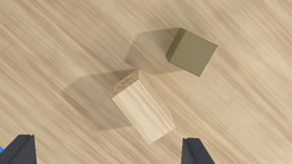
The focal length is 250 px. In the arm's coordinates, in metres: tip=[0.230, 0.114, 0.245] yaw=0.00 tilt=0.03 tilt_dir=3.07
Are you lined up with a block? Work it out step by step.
Block: pixel (143, 106)
Going straight down, the gripper lands at: (124, 76)
Gap right in the picture ≈ 0.019 m
Gap up in the picture ≈ -0.015 m
Picture right, in the arm's axes = (cos(yaw), sin(yaw)) = (cos(0.00), sin(0.00)) = (1.000, 0.000)
Picture up, in the arm's axes = (-sin(yaw), cos(yaw)) = (0.000, 1.000)
Move = gap right × picture right + gap up × picture up = 0.019 × (1.000, 0.000) + (-0.015) × (0.000, 1.000) = (0.019, -0.015) m
Target = tip + move = (0.230, 0.114) + (0.019, -0.015) = (0.249, 0.099) m
Distance to move = √(0.019² + (-0.015)²) = 0.024 m
Lined up (within 0.02 m)? 0.024 ≥ 0.02, so no
